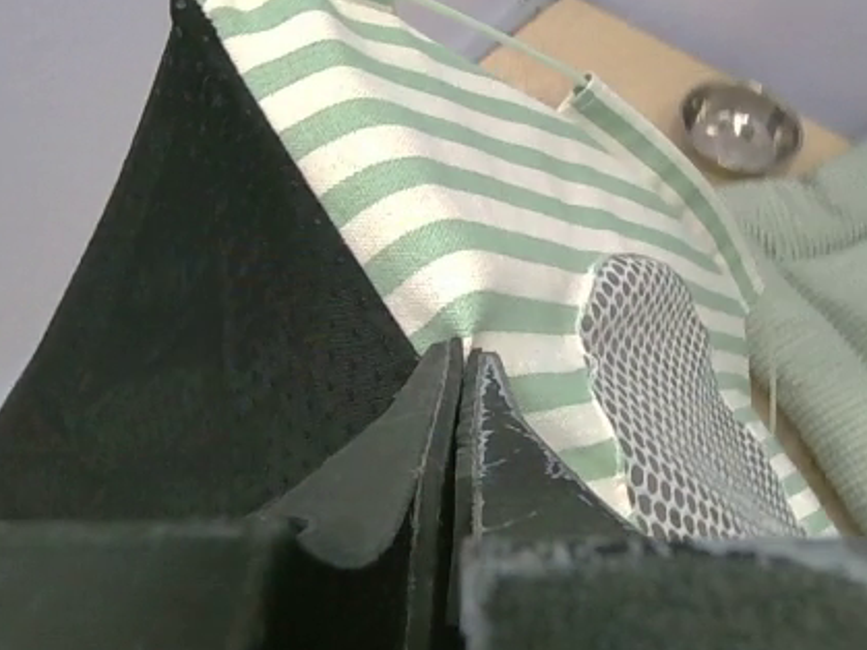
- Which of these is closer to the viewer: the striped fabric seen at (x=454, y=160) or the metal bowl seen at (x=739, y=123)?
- It looks like the striped fabric is nearer.
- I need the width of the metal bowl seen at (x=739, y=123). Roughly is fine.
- Looks like 116 millimetres.
